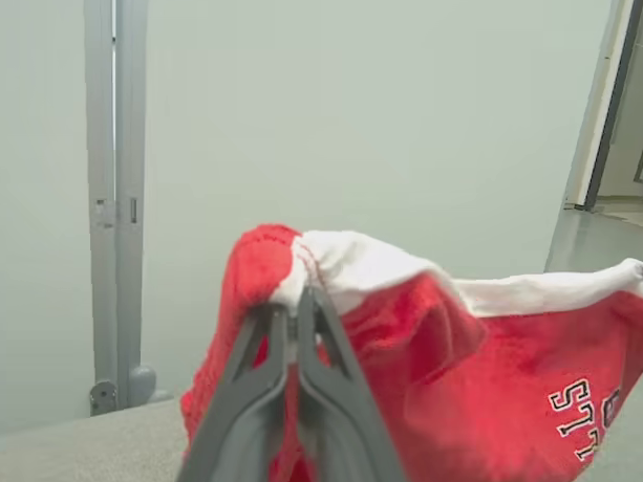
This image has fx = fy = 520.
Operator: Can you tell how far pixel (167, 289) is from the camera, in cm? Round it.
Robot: 75 cm
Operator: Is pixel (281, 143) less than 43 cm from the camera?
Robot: no
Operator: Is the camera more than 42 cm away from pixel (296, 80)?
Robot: yes
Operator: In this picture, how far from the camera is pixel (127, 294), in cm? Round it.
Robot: 72 cm
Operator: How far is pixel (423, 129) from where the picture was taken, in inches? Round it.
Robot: 37 in
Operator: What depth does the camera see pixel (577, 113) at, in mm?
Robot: 1168 mm
